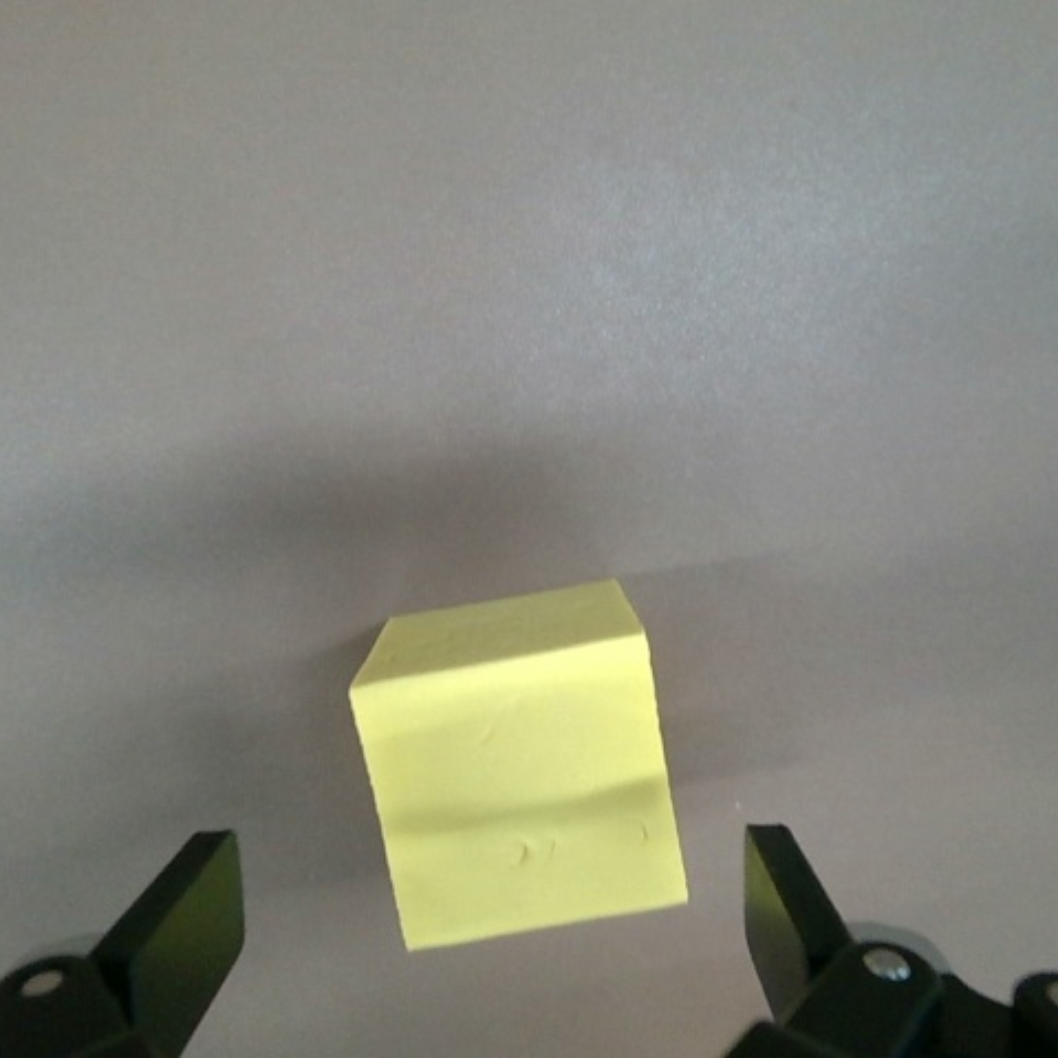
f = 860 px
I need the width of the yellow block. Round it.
6cm
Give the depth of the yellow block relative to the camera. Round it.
18cm
